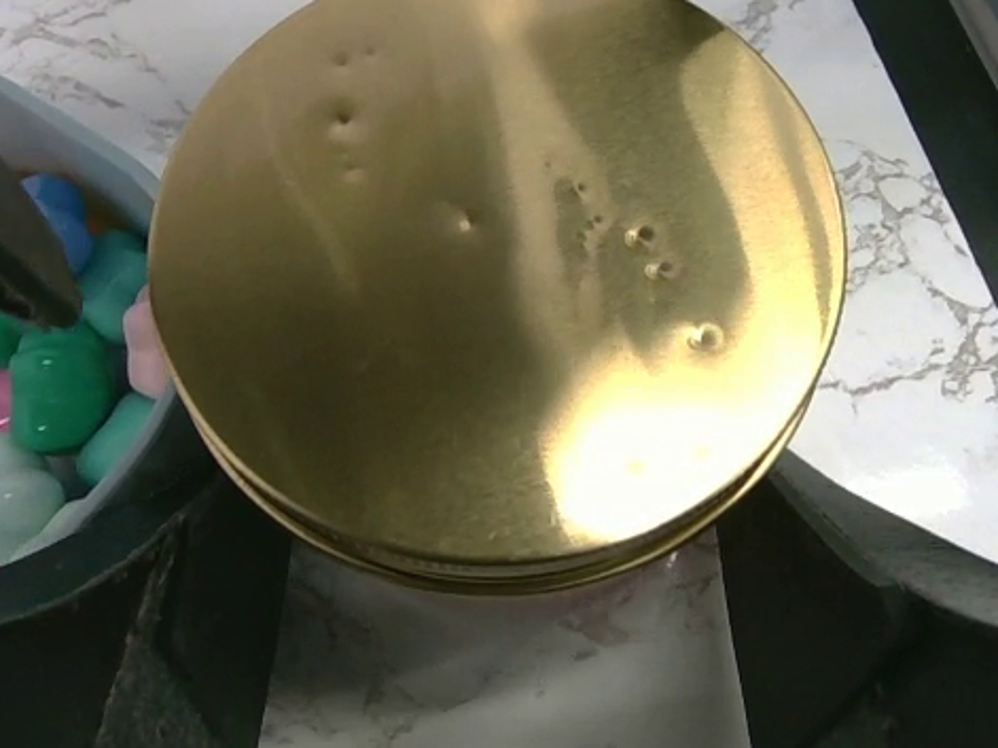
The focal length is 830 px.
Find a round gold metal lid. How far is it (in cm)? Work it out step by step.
Location: (499, 234)
Edge pixels: (151, 262), (842, 262)
Size in the image = 842 - 151 = 691 px
Real size ~ 7.8 cm
Depth = focal length * real size / size in the image = 830 * 7.8 / 691 = 9.4 cm
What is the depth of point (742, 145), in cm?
10.0
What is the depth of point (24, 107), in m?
0.134
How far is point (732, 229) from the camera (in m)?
0.095
